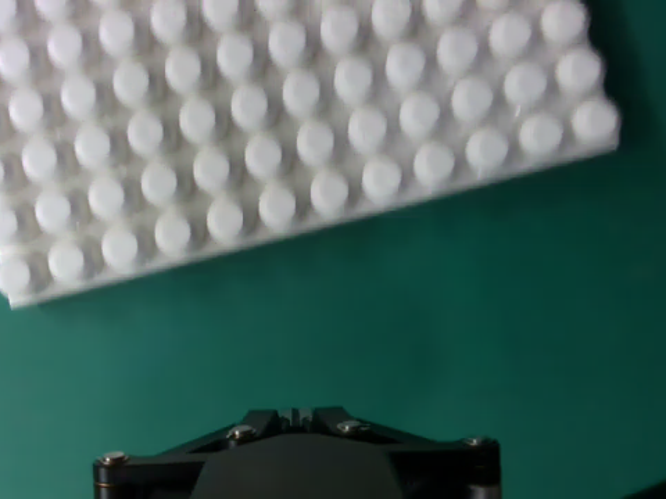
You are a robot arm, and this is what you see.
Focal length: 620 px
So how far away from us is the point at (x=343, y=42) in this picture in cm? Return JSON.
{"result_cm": 37.7}
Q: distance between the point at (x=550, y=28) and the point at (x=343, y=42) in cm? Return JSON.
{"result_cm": 12.2}
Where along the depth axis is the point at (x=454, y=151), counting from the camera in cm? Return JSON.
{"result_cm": 38.0}
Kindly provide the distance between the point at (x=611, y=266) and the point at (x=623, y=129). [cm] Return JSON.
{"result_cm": 9.0}
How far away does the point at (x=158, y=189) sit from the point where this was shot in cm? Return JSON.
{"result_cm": 36.7}
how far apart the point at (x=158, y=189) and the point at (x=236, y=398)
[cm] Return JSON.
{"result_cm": 14.4}
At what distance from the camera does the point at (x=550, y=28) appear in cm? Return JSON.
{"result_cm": 37.9}
